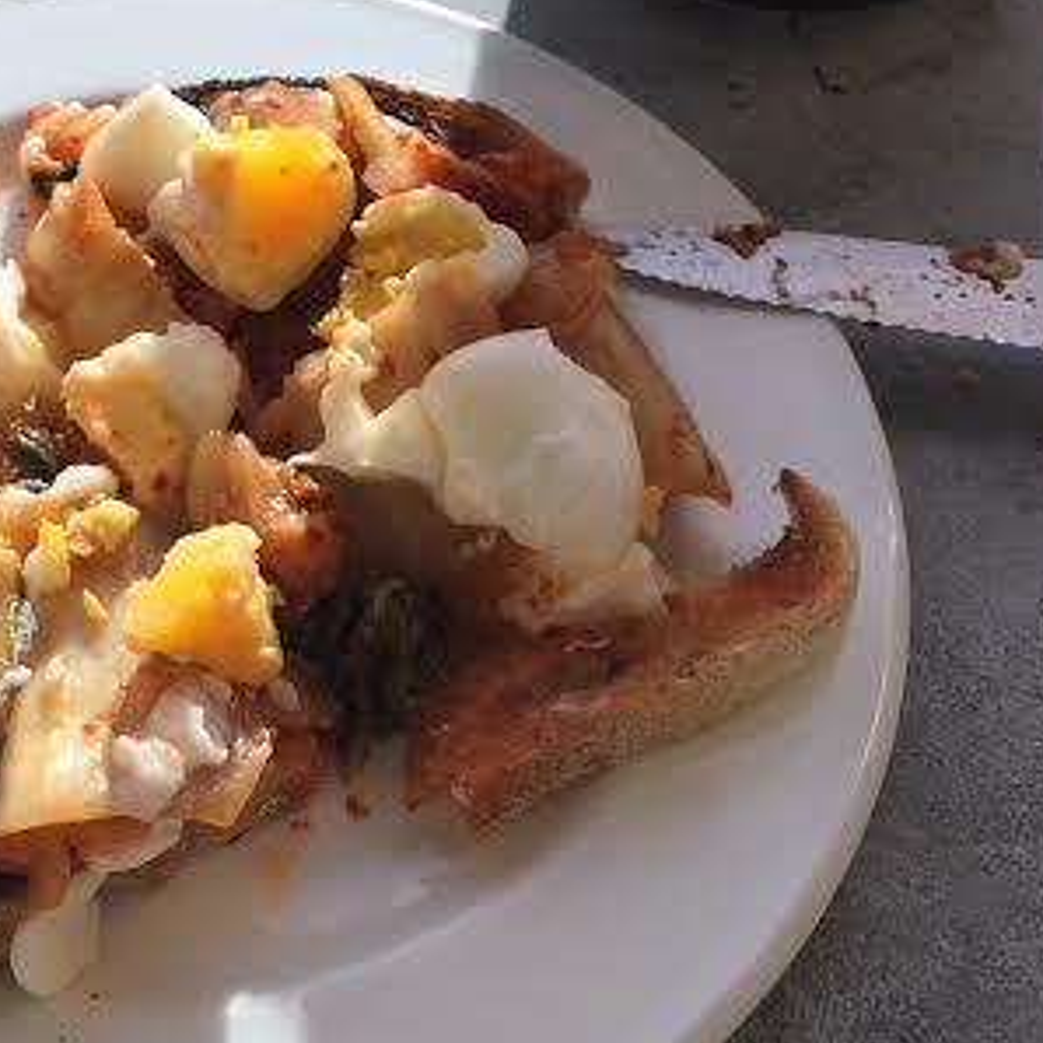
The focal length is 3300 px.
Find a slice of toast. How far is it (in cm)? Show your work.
Position in the image: (631, 673)
Opposite edges: (407, 785), (855, 561)
Size in the image = √((855 - 407)² + (785 - 561)²) = 501 px
Actual size ≈ 6.9 cm
Distance from the camera = focal length · actual size / size in the image = 3300 · 6.9 / 501 = 45.4 cm
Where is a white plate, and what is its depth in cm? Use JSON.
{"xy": [271, 950], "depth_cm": 45.0}
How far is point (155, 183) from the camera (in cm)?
50.9
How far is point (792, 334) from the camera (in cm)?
50.0
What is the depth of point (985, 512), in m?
0.517
